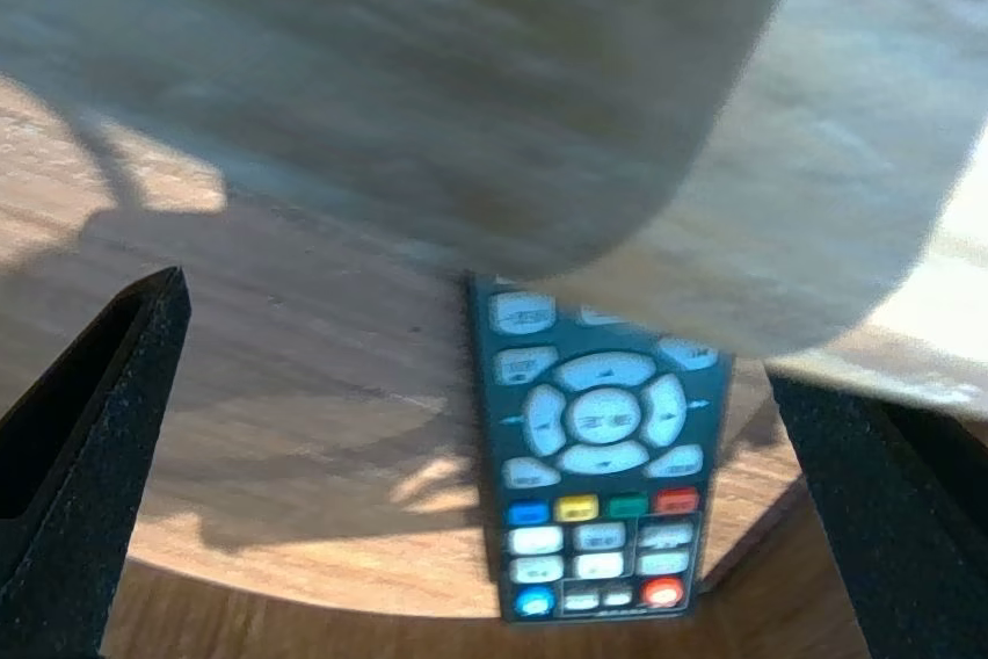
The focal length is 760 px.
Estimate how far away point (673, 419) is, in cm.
14.6
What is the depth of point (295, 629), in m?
0.202
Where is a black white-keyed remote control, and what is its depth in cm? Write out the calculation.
Location: (598, 391)
Endpoints: (484, 450), (717, 440)
Apparent span = sqrt((717 - 484)^2 + (450 - 440)^2) = 233 px
Actual span: about 4.6 cm
Depth = focal length * actual span / apparent span = 760 * 4.6 / 233 = 15.0 cm
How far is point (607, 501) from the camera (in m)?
0.160
